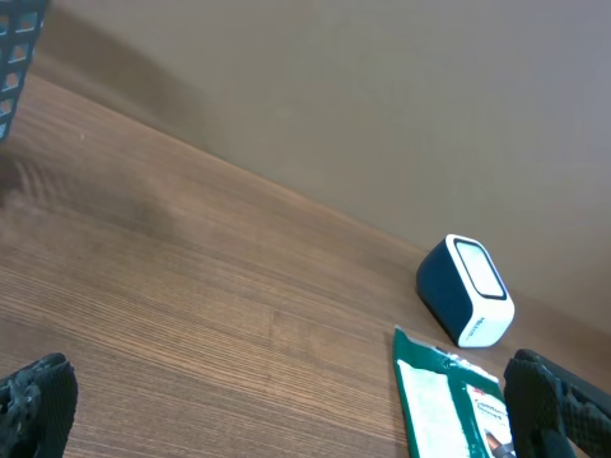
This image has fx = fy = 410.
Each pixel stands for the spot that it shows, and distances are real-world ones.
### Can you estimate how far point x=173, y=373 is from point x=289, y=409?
9 centimetres

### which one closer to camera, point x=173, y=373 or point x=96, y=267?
Point x=173, y=373

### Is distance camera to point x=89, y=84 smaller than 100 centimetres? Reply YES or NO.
YES

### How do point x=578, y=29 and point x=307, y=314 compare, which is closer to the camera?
Point x=307, y=314

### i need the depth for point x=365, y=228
66 centimetres

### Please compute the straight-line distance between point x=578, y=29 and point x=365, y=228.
38 centimetres

